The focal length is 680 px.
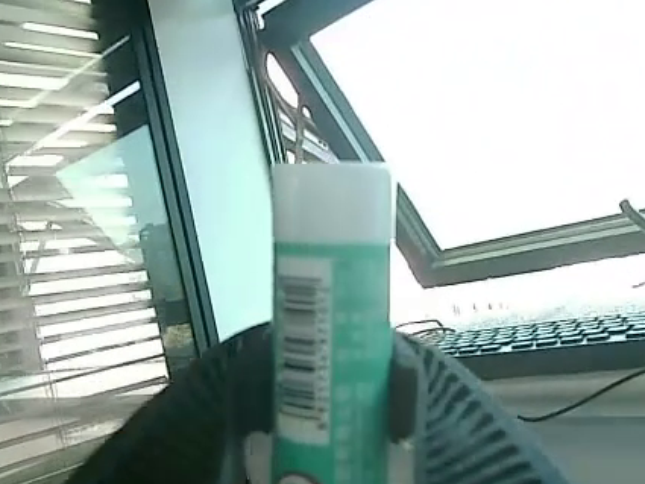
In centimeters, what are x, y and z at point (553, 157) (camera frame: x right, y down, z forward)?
(25.0, -9.2, 72.5)

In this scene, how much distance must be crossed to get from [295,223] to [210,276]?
2.159 feet

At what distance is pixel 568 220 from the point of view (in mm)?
755

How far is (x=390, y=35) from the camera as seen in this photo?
74.7 centimetres

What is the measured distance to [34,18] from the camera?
693 mm

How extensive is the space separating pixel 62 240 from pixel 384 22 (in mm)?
413

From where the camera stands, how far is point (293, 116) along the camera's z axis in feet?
2.58

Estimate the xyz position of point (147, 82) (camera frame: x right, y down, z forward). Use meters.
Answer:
(-0.187, -0.172, 0.744)

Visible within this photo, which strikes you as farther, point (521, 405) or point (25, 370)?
point (25, 370)

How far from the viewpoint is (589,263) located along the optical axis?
2.331 ft

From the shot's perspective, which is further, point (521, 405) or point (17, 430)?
point (17, 430)

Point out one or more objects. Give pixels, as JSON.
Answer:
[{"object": "bright window", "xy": [575, 59]}]

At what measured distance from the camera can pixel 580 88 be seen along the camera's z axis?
659 mm

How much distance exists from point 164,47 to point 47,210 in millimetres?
208

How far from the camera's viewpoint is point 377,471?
11.6 cm

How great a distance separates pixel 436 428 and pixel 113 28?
0.72 m

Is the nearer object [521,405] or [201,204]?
[521,405]

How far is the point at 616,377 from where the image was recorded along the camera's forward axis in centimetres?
49.0
